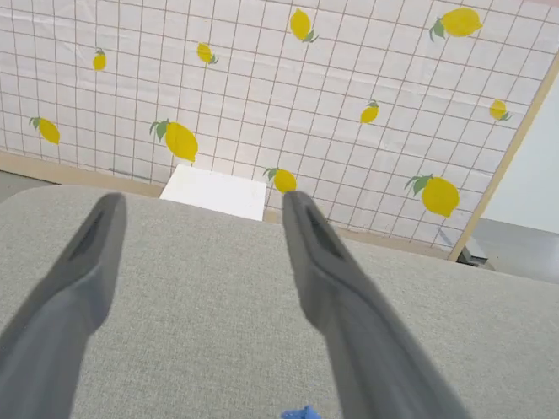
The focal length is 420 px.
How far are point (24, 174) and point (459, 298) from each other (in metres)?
1.03

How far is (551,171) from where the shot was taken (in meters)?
1.18

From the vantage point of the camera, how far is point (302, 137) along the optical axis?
931 millimetres

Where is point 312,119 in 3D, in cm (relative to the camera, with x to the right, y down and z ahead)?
(6.7, -19.5, 90.8)

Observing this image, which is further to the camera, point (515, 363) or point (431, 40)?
point (431, 40)

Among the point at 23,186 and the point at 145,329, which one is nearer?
the point at 145,329

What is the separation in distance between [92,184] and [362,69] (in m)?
0.70

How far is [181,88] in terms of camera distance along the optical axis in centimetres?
86.8

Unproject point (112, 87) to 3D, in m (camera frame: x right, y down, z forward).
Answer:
(-0.373, -0.277, 0.863)

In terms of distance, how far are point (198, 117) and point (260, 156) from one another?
0.17m

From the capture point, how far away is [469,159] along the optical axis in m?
0.95

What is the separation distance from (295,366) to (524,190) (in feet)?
3.59

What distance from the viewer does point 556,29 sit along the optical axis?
819 mm

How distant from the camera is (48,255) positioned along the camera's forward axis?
1.153ft

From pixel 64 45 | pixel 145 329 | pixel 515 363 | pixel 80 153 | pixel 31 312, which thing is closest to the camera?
pixel 31 312

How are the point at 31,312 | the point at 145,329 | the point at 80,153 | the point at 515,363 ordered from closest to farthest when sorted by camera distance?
the point at 31,312
the point at 145,329
the point at 515,363
the point at 80,153

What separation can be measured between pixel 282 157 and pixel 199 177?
195 mm

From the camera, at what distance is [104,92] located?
87.0 centimetres

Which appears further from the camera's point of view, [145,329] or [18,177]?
[18,177]

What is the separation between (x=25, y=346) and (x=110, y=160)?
3.250 feet

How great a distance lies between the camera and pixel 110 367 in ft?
0.90

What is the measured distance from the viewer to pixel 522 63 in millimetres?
850

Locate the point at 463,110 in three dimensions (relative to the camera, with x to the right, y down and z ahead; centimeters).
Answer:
(35.8, -19.9, 89.7)
